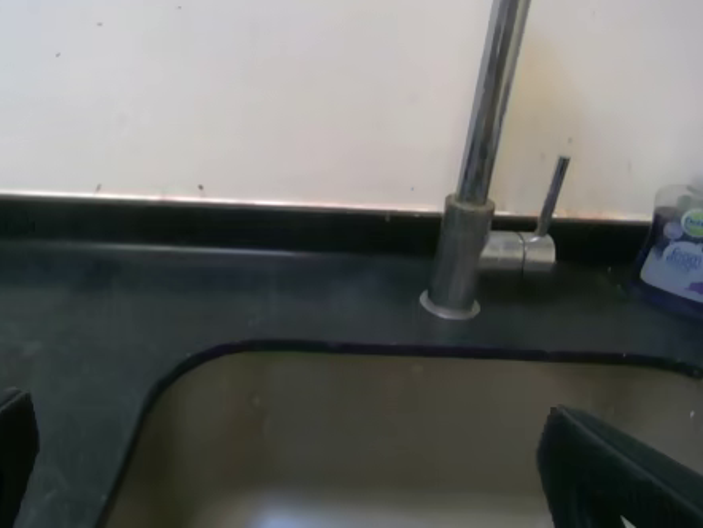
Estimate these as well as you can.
1. Should a hand pushing the faucet toward the gripper rest on its right side, camera's view?
yes
2. To put the faucet at the image centre by turning the camera, should the camera turn right or left?
right
